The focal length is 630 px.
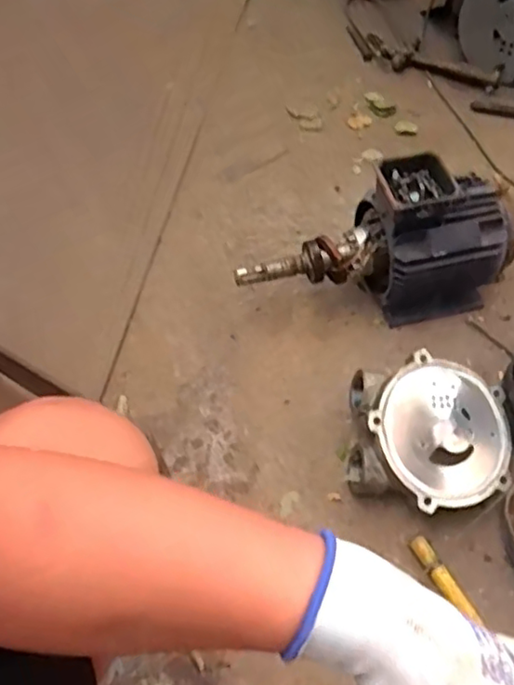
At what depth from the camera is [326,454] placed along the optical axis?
928 millimetres

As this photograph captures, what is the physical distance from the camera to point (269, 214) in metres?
1.169

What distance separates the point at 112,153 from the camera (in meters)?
1.568

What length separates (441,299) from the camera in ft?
3.331

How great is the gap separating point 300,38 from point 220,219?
564mm

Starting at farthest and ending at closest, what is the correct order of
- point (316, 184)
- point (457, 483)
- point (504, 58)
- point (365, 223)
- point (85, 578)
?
point (504, 58) > point (316, 184) > point (365, 223) > point (457, 483) > point (85, 578)

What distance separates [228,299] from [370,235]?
0.271m

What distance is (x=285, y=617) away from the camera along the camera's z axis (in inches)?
12.94

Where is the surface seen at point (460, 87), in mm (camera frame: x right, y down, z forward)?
(460, -575, 1376)

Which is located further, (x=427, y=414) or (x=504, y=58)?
(x=504, y=58)

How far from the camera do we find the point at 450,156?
1229 mm

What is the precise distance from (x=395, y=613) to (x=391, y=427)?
1.712ft

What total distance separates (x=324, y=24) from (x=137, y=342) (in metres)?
0.927

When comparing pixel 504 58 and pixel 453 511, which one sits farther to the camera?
pixel 504 58

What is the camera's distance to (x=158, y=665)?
0.798 metres

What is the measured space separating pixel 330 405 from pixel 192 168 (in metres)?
0.551

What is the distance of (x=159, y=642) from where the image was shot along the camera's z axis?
1.104 ft

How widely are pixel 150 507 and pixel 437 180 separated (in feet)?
2.345

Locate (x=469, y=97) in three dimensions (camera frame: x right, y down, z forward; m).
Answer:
(0.476, -0.549, 1.363)

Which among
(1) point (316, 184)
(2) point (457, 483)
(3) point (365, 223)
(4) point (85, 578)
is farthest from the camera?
(1) point (316, 184)

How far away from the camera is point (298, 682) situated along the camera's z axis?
0.780 m

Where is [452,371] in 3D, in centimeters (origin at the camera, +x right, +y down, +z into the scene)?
(27.7, 4.0, 88.9)

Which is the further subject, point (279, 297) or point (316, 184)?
point (316, 184)
